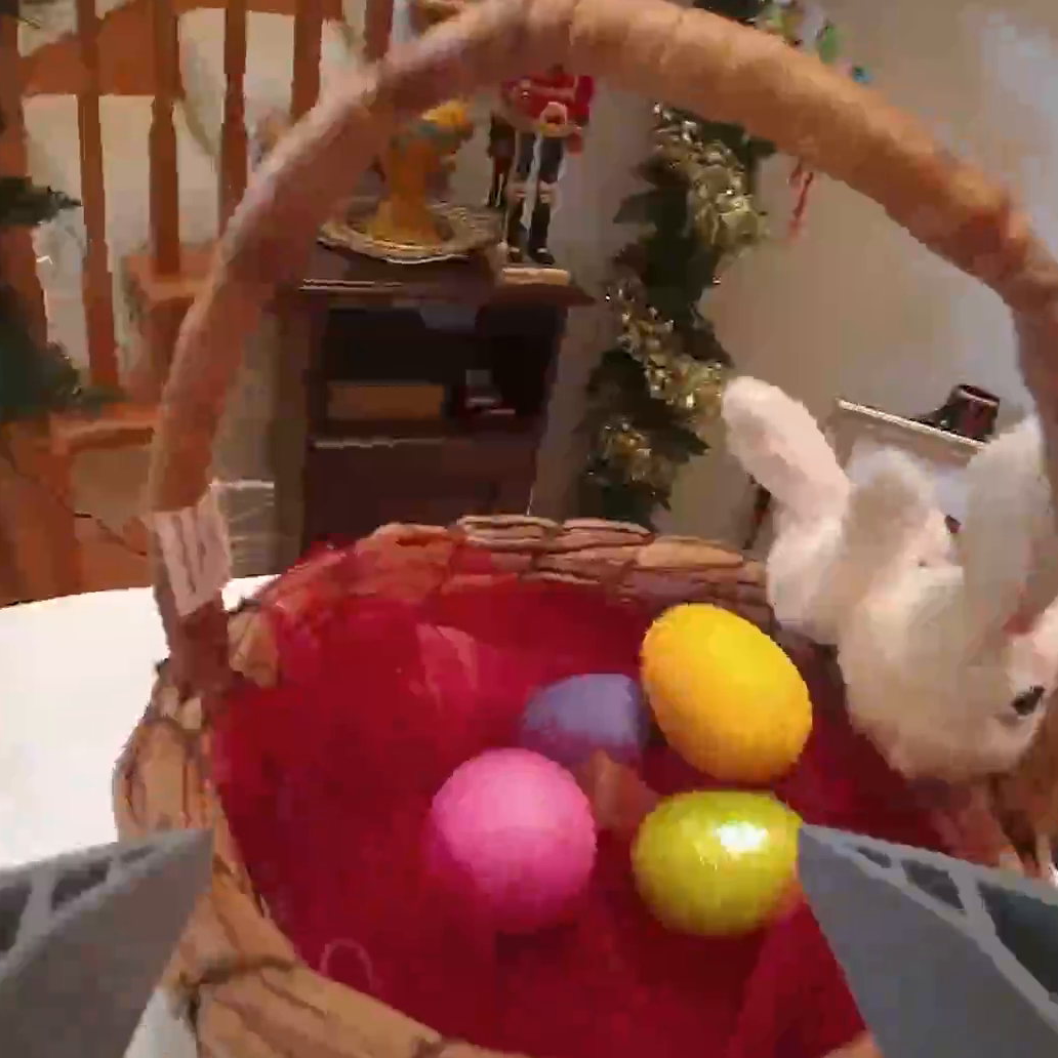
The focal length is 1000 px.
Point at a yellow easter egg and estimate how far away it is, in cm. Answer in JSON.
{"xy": [729, 698], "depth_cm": 26.5}
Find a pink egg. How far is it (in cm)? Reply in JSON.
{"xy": [510, 825], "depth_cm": 21.6}
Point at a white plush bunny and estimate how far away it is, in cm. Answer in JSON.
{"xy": [947, 627], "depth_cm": 24.7}
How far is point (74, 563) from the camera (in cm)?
130.4
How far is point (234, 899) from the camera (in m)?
0.206
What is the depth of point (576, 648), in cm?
34.0
